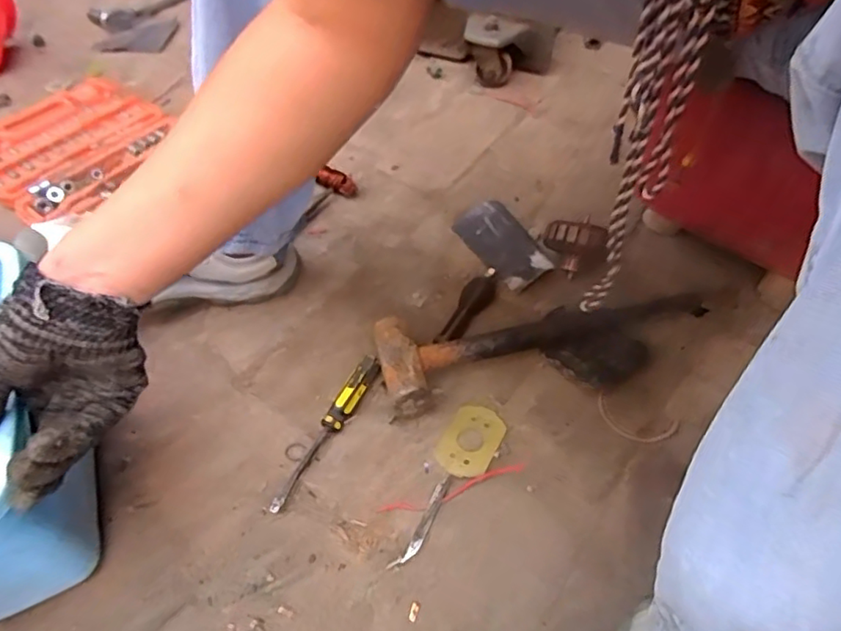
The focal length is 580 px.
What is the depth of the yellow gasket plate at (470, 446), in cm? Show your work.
Edge pixels: (488, 408), (450, 475)
Actual size parallel to the image plane ≈ 7.0 cm
Size in the image = sqrt((488 - 450)^2 + (475 - 408)^2) = 77 px
Depth = focal length * actual size / size in the image = 580 * 7.0 / 77 = 52.7 cm
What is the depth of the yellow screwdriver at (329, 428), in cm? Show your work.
Edge pixels: (375, 357), (276, 513)
Actual size parallel to the image plane ≈ 16.9 cm
Size in the image = sqrt((375 - 276)^2 + (513 - 357)^2) = 185 px
Depth = focal length * actual size / size in the image = 580 * 16.9 / 185 = 53.0 cm
